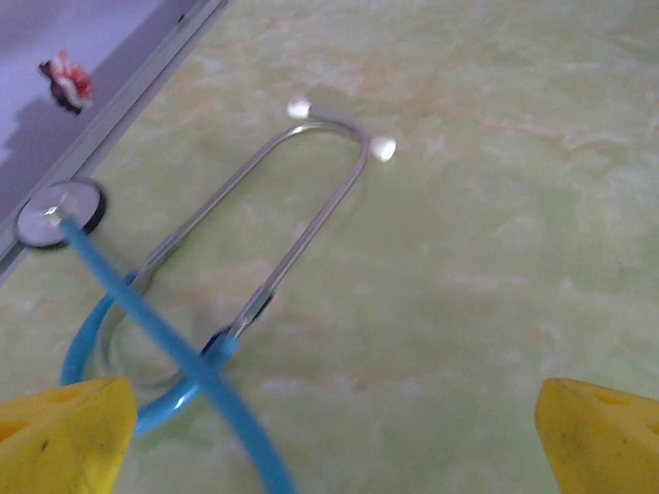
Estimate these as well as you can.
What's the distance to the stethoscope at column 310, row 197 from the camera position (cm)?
~20.3 cm.
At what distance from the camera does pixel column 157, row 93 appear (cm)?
~26.7 cm.
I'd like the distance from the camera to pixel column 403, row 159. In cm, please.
~21.3 cm.
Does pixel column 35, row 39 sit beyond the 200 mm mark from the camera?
Yes.
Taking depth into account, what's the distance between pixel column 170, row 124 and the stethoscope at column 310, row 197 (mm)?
~108 mm.
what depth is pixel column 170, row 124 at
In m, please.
~0.245 m.
